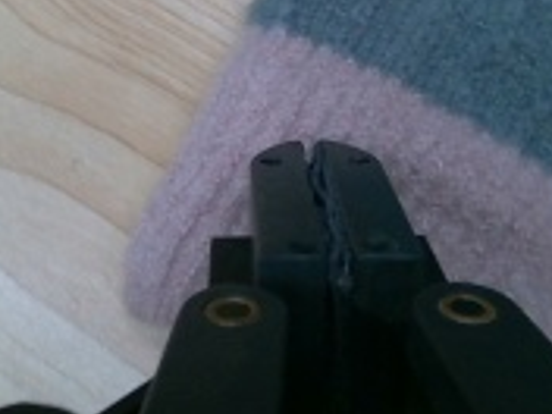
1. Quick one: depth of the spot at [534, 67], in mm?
104 mm.
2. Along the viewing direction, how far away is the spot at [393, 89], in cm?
10.8 cm.
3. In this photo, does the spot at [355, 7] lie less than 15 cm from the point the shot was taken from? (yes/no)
Yes.
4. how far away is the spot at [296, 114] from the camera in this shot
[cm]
11.0 cm.
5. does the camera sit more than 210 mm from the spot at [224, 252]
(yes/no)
No.
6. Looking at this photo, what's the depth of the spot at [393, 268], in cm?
7.6 cm.
